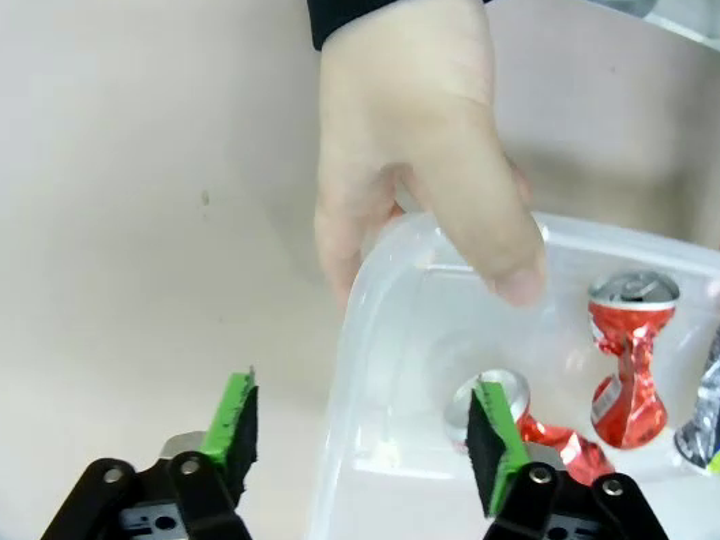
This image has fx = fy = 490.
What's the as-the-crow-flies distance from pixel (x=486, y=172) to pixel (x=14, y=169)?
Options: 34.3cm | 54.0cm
34.3cm
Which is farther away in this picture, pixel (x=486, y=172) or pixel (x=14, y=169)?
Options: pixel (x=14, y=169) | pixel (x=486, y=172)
pixel (x=14, y=169)
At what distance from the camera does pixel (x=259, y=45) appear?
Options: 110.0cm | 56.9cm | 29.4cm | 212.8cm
29.4cm
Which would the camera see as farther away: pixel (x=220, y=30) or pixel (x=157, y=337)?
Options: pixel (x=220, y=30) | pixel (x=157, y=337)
pixel (x=157, y=337)
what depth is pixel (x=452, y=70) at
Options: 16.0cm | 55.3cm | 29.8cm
16.0cm
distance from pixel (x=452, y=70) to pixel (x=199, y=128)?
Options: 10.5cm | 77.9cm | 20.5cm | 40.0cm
20.5cm
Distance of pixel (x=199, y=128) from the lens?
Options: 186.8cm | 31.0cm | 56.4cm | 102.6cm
31.0cm
